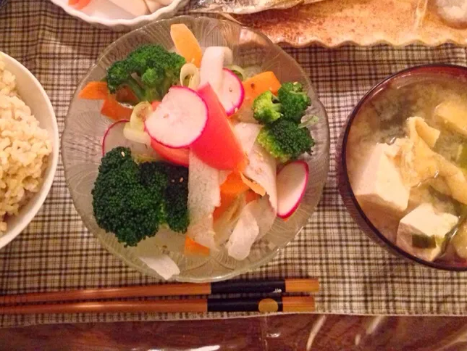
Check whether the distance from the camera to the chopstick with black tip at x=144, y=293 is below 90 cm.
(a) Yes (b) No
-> (a)
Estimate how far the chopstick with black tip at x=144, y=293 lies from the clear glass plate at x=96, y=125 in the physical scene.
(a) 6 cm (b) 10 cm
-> (b)
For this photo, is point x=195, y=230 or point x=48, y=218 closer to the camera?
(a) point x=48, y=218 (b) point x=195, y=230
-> (b)
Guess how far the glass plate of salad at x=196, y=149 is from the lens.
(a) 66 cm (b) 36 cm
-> (b)
